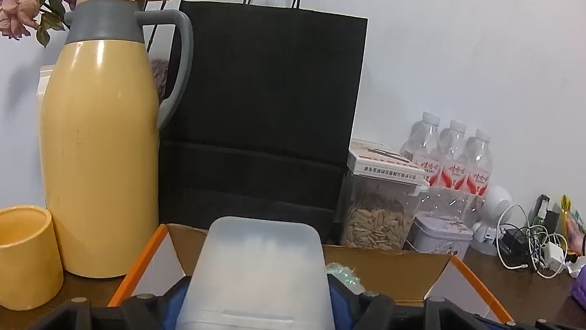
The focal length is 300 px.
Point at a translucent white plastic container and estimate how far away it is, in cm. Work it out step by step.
Location: (257, 302)
Edge pixels: (187, 293), (329, 296)
Apparent span = √((329 − 187)² + (296 − 293)²) = 142 px
Physical span ≈ 5.7 cm
Distance = focal length × physical span ÷ apparent span = 300 × 5.7 ÷ 142 = 12.0 cm
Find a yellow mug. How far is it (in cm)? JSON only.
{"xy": [18, 253], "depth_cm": 21.0}
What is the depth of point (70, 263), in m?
0.287
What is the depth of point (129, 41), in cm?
25.1
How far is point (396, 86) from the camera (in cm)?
45.8
